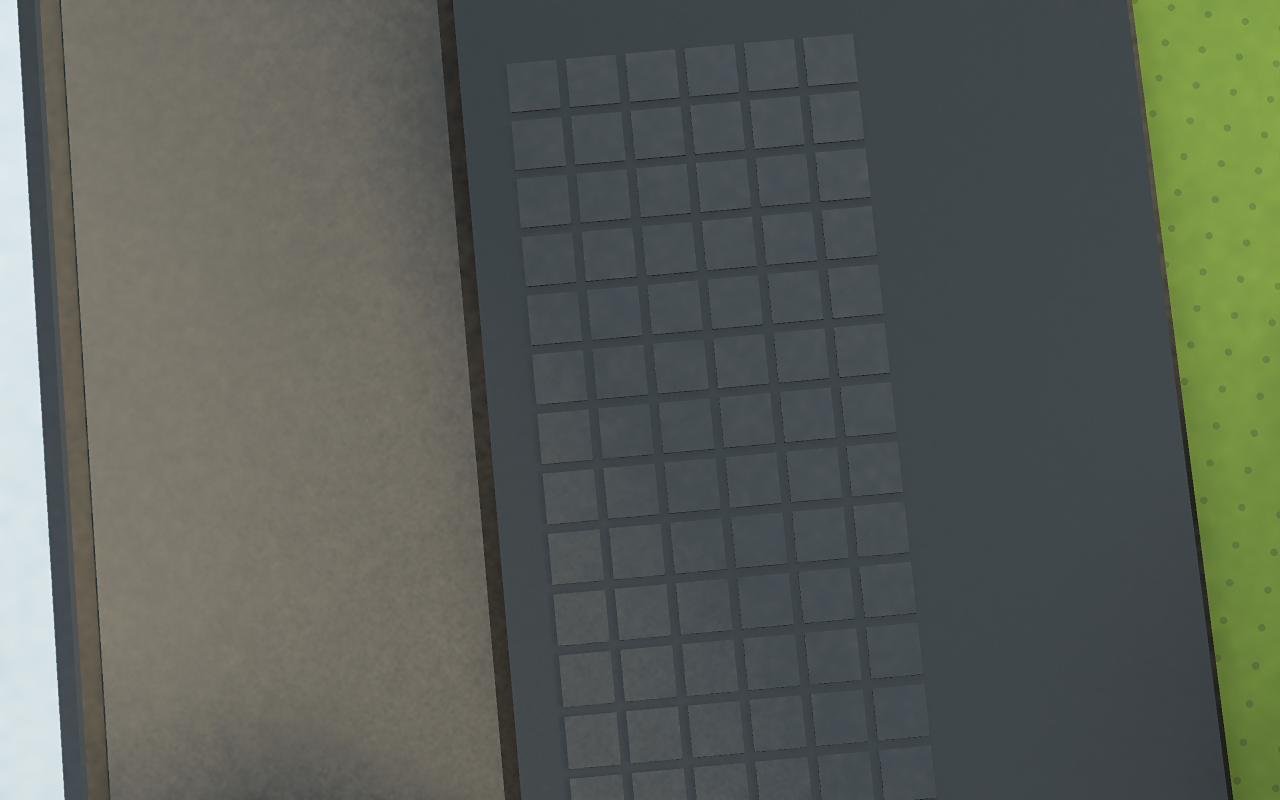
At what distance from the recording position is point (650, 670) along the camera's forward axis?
1035mm

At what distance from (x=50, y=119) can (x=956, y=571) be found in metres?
0.321

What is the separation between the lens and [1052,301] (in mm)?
1060

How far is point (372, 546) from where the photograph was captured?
985 mm

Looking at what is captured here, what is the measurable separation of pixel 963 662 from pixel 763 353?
11.5 centimetres

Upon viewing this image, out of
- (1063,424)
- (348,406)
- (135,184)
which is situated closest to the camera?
(135,184)

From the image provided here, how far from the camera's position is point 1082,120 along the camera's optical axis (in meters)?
1.071

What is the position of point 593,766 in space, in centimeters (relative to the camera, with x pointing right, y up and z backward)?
(-1.4, -11.2, -103.0)

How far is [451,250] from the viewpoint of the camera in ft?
3.444

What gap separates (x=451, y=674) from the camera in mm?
1008

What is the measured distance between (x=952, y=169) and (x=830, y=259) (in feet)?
0.161

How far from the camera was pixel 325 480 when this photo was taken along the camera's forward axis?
97.1 cm

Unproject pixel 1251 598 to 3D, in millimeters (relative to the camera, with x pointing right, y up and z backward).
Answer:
(191, -62, -1054)

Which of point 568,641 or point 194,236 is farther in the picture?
point 568,641

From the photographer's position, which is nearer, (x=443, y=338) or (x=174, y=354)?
(x=174, y=354)

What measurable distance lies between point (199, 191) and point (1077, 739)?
31.7cm

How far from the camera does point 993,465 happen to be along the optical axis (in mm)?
1049
